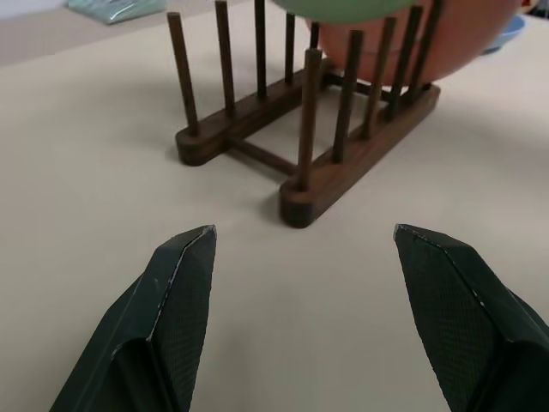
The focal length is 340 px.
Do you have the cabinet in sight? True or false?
False

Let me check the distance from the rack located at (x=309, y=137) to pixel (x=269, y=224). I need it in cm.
Around 5.7 centimetres

